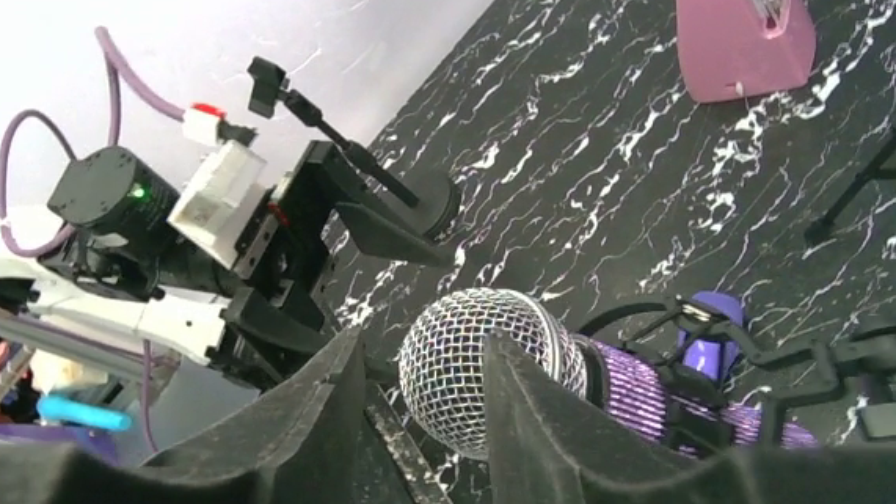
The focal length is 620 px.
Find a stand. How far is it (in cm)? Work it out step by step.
Pixel: (426, 201)
Opposite edges: (248, 68), (452, 218)
Apparent size = √((452 - 248)² + (218 - 68)²) = 253 px
Physical size ≈ 29.5 cm
Depth = focal length · physical size / apparent size = 620 · 29.5 / 253 = 72.3 cm
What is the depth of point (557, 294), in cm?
62.9
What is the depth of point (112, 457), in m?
1.00
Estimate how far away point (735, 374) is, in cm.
49.0
